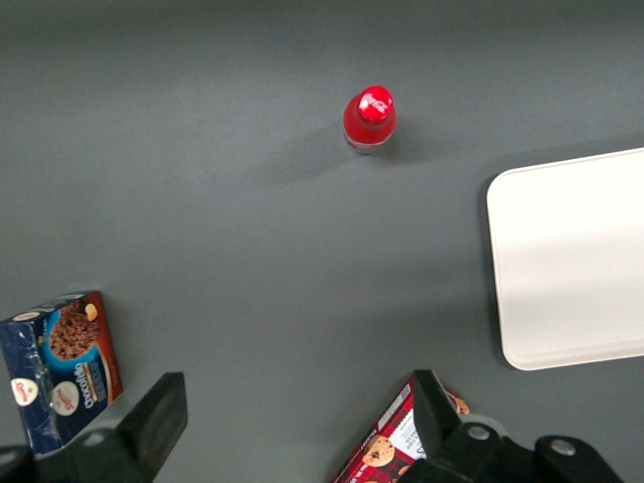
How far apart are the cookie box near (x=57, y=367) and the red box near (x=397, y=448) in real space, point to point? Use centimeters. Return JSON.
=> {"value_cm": 43.1}
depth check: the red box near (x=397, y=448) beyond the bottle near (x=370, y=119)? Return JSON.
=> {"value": true}
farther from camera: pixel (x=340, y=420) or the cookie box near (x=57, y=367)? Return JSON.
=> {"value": "pixel (x=340, y=420)"}
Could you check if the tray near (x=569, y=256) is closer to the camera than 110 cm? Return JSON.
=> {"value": true}
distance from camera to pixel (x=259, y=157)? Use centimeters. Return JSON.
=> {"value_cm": 50.1}
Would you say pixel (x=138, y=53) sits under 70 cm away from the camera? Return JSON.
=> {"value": true}
